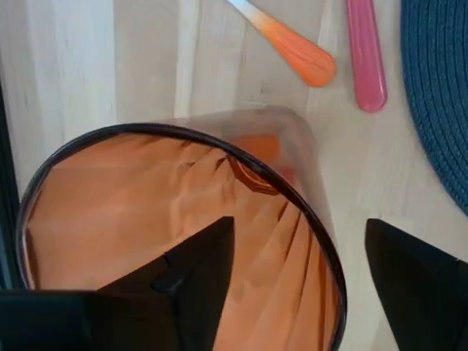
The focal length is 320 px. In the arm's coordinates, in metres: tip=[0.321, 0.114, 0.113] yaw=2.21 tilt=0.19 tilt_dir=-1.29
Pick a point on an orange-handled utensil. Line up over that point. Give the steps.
Orange-handled utensil: at (288, 42)
Where the gripper would land: (317, 163)
Error right in the picture ≈ -0.020 m
Error up in the picture ≈ 0.075 m
Picture right, in the arm's axes = (cos(yaw), sin(yaw)) = (cos(2.21), sin(2.21)) = (-0.597, 0.803)
Picture up, in the arm's axes = (-sin(yaw), cos(yaw)) = (-0.803, -0.597)
Move = error right × picture right + error up × picture up = -0.020 × (-0.597, 0.803) + 0.075 × (-0.803, -0.597) = (-0.048, -0.061) m
New position = tip + move = (0.321, 0.114) + (-0.048, -0.061) = (0.273, 0.053) m
Length of the move = √((-0.048)² + (-0.061)²) = 0.078 m
Already lined up (within 0.02 m)? 0.078 ≥ 0.02, so no
